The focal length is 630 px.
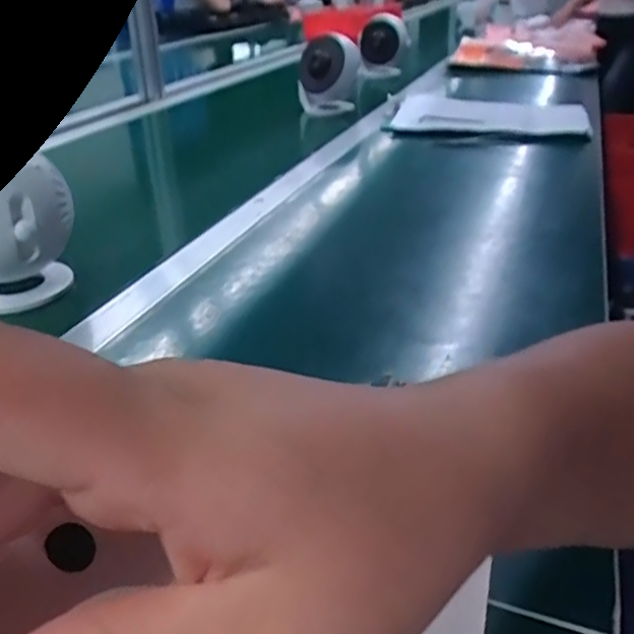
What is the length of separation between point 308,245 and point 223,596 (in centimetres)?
51.4

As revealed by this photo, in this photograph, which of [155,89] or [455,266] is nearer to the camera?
[455,266]

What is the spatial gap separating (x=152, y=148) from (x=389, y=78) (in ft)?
1.935

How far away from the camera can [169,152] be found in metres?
1.273

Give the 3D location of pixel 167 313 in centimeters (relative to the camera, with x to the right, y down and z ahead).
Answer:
(-11.8, -0.3, 49.3)

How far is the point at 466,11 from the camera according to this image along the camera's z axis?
2.138 meters

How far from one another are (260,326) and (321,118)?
0.766 meters

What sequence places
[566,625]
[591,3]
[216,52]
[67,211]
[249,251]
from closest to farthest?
[566,625] < [67,211] < [249,251] < [591,3] < [216,52]

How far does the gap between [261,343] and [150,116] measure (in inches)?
34.89

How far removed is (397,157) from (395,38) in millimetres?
505

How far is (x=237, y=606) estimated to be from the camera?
0.320ft

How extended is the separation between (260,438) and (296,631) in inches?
1.19

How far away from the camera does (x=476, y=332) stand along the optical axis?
19.43 inches

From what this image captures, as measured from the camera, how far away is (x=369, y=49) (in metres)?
1.434

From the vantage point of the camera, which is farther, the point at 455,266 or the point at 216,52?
the point at 216,52

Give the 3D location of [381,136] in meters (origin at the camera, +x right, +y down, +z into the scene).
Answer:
(0.103, -0.288, 1.002)

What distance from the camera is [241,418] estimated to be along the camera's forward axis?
0.334 feet

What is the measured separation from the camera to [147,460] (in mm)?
91

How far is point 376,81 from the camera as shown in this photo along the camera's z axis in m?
1.452

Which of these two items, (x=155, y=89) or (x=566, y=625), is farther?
(x=155, y=89)

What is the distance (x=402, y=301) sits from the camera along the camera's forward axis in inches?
20.27

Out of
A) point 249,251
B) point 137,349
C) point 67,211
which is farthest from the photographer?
point 249,251

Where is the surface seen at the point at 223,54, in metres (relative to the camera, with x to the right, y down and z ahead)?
(-0.400, -1.119, 2.675)
